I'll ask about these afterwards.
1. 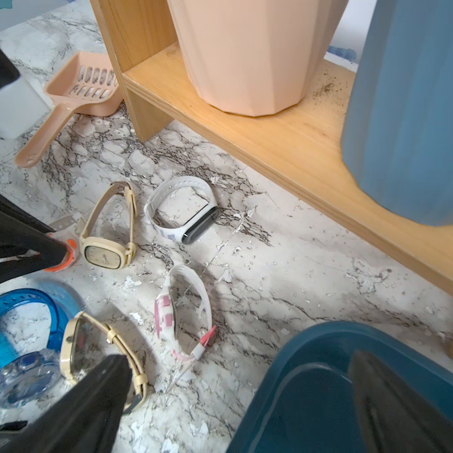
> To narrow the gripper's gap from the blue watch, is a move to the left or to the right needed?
Left.
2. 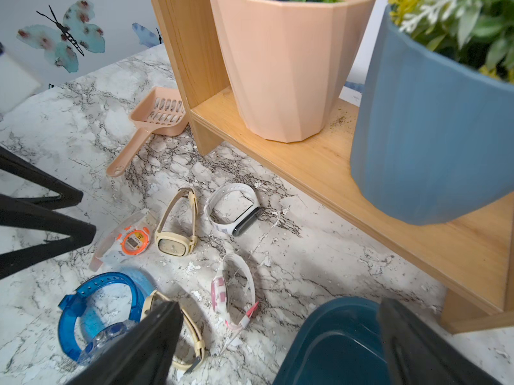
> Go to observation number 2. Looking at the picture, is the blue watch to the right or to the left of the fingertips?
Left.
